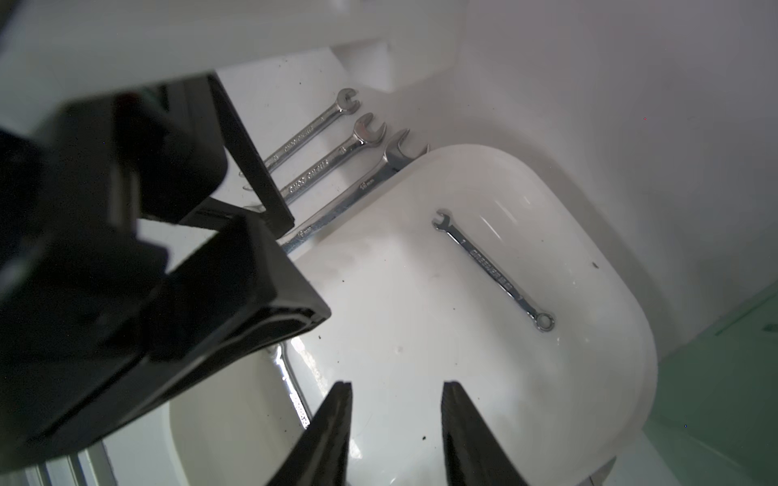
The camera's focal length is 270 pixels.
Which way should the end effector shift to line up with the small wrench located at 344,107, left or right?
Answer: left
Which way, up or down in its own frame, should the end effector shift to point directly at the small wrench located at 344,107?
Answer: up
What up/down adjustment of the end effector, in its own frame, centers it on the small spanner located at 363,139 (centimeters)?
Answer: 5.8 centimeters up
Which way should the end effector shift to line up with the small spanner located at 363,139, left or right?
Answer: left
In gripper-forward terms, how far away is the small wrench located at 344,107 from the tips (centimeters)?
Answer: about 19.4 centimeters
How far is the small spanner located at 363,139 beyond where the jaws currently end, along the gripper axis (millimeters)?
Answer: about 176 millimeters
